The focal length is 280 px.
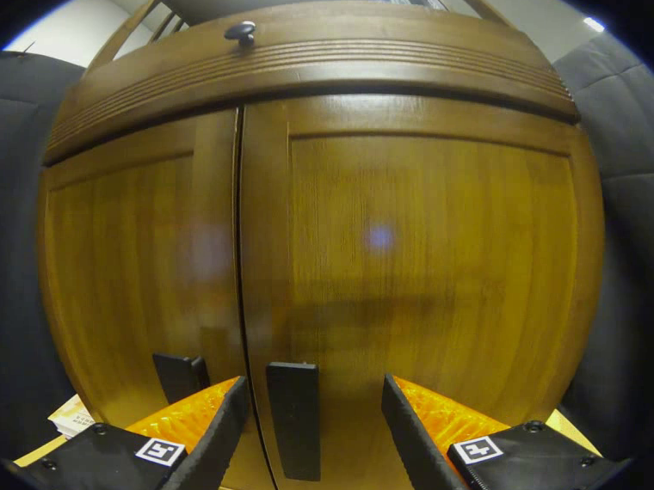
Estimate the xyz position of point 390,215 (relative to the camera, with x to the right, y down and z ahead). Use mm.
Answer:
(37, -20, 159)

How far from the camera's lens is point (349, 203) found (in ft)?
0.527

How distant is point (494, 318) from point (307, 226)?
142 millimetres

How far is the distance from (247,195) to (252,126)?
2.14 inches

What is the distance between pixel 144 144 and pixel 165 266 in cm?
11.1

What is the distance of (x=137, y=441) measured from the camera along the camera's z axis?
0.052 m

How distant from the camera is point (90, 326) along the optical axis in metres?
0.187

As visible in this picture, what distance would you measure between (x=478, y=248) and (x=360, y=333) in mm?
97

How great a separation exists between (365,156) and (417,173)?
3.4 centimetres

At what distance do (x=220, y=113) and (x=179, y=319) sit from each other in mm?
173

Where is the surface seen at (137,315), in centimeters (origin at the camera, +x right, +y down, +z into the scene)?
(-15.5, 6.2, 18.0)

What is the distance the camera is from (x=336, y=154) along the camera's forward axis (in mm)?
160

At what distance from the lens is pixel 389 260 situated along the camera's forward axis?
0.525 feet

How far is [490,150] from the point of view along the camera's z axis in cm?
14.9

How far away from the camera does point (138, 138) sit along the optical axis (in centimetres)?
16.8

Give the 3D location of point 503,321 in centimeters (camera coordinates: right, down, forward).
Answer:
(12.3, 5.7, 15.5)

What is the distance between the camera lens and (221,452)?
77 mm

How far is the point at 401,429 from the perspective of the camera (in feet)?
0.317
